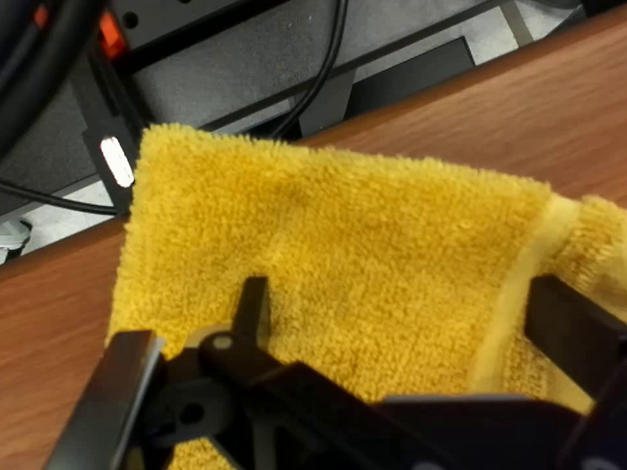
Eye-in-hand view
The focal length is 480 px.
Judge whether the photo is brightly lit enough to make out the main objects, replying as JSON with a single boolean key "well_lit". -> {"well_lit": true}
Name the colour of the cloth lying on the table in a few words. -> Golden yellow
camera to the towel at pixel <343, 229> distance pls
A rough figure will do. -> 159 mm
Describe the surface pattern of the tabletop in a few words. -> Brown wood grain
